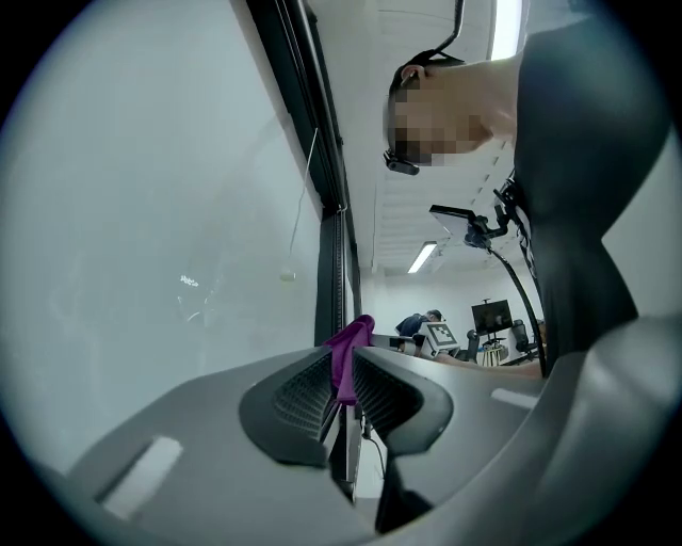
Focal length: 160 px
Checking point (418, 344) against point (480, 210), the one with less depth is point (418, 344).
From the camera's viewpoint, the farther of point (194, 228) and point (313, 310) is point (313, 310).
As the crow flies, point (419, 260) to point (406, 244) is 516 mm.
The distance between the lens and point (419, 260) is 3048 mm.
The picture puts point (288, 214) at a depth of 383 mm.
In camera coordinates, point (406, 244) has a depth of 2819 mm.
